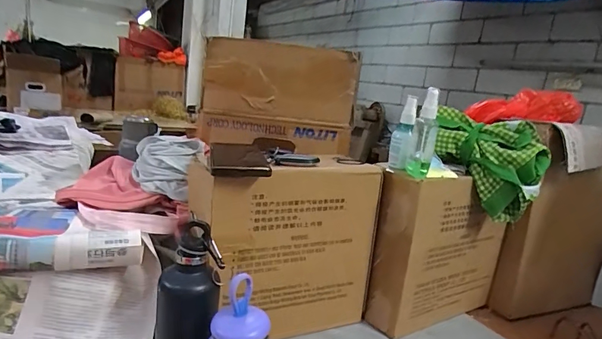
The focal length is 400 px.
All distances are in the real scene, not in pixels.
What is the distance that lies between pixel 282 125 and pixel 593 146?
0.593 meters

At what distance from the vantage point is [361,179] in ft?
2.083

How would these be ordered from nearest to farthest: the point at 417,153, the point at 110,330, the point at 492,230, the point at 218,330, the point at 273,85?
1. the point at 218,330
2. the point at 110,330
3. the point at 417,153
4. the point at 492,230
5. the point at 273,85

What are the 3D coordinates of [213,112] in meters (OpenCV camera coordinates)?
(-0.186, -0.121, 0.859)

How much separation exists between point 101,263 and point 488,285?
71.6 centimetres

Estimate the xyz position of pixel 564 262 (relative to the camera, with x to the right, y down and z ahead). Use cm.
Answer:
(54.8, 19.3, 84.7)

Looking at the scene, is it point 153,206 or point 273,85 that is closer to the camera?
point 153,206

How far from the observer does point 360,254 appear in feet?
2.221

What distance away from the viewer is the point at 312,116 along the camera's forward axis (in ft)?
2.834

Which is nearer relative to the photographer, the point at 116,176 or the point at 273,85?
the point at 116,176

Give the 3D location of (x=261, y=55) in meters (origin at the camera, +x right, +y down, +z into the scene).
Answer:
(-0.079, -0.228, 0.802)

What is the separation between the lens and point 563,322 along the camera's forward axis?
758mm

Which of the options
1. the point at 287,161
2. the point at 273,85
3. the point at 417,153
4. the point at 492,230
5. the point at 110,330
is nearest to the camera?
the point at 110,330

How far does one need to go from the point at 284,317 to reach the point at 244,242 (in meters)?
0.157

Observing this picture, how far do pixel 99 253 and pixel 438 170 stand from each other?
1.700ft

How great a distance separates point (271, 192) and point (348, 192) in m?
0.132

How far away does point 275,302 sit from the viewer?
62.3cm

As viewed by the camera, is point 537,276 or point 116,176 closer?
point 116,176

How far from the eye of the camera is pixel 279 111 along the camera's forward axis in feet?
2.828

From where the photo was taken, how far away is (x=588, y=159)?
29.74 inches

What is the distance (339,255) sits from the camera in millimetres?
656

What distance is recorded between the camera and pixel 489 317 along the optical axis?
827 mm

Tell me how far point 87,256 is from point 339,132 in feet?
1.821
